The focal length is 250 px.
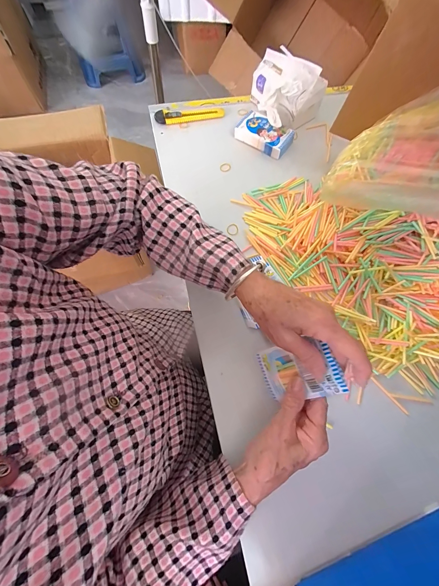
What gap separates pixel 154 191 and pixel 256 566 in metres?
0.441

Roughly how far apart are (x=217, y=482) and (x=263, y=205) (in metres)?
0.419

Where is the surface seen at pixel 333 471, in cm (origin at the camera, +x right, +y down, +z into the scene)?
(14.6, 22.7, 32.1)

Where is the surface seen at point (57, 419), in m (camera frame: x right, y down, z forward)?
(-0.111, 0.087, 0.173)

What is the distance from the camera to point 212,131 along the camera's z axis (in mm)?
533

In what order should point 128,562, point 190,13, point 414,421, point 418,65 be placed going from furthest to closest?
point 190,13 → point 418,65 → point 414,421 → point 128,562

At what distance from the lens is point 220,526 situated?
0.822 feet

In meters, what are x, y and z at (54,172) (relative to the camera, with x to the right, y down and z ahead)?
(-0.149, -0.108, 0.226)

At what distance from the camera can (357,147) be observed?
0.425 m

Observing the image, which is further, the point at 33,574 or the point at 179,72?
the point at 179,72

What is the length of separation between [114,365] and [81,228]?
0.139 metres

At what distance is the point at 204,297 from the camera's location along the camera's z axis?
1.251 ft

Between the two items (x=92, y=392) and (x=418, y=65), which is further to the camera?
(x=418, y=65)

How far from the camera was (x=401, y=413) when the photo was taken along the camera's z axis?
342 millimetres

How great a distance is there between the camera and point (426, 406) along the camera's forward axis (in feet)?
1.143

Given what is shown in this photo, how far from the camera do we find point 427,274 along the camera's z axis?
1.203ft

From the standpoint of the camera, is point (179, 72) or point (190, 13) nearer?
point (190, 13)

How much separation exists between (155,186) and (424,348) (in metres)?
0.422

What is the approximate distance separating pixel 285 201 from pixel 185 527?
485 millimetres

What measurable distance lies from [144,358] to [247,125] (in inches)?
19.05

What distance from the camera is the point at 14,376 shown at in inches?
6.03

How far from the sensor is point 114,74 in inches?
58.56

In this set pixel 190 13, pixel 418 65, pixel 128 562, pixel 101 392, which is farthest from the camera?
pixel 190 13
